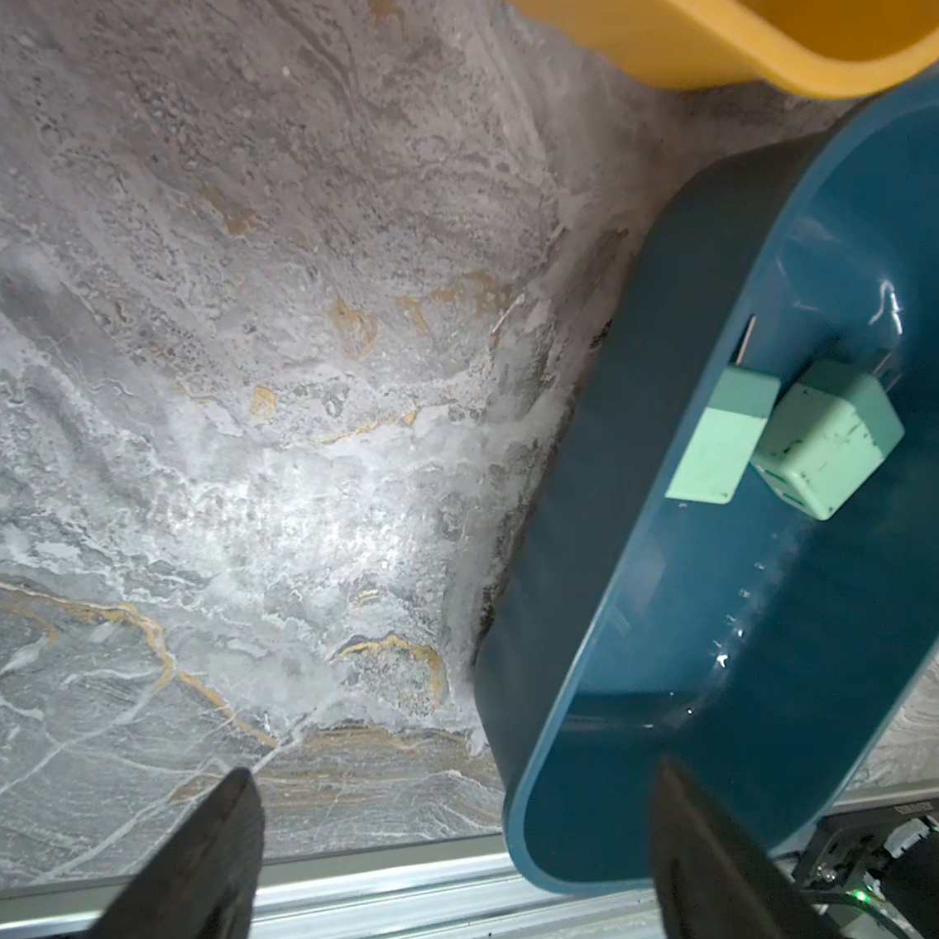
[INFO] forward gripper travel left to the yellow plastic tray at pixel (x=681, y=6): 0.060 m
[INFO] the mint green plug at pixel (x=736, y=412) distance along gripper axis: 0.109 m
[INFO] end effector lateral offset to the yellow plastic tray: Right: 0.040 m
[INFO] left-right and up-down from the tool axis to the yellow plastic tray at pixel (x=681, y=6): Right: 0.040 m; up: 0.112 m
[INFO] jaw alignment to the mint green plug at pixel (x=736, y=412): Right: 0.092 m; up: 0.020 m
